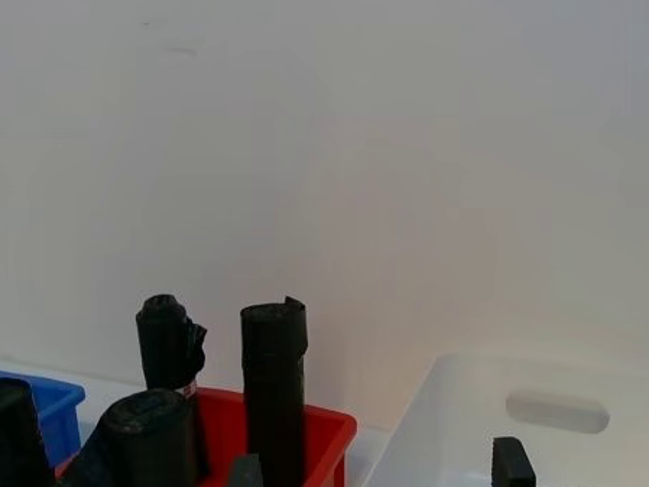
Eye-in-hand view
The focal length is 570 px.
Looking at this photo, is the surface at column 246, row 214 farther from the camera than the surface at column 437, row 479?

yes

distance the surface at column 431, row 104 and the surface at column 246, row 214
Roughly is fine. Reply in plain English.

The surface at column 431, row 104 and the surface at column 246, row 214 sit about 8 inches from each other.

Pick the farther one: the surface at column 133, row 65 or the surface at column 431, row 104. Reply in plain English.

Comparing the surface at column 133, row 65 with the surface at column 431, row 104, the object at greater depth is the surface at column 133, row 65.

the surface at column 268, row 9 vs the surface at column 6, row 44, which is further away
Reply in plain English.

Between the surface at column 268, row 9 and the surface at column 6, row 44, the more distant from the lens is the surface at column 6, row 44.

Can you tell how far the surface at column 431, row 143 is from the camera? Roughly is fine. Reply in plain English.

From the viewpoint of this photo, the surface at column 431, row 143 is 18 inches away.

how far is it the surface at column 431, row 143 to the surface at column 6, row 44
Roughly is fine. Reply in plain English.

Straight-line distance, the surface at column 431, row 143 to the surface at column 6, row 44: 17 inches.

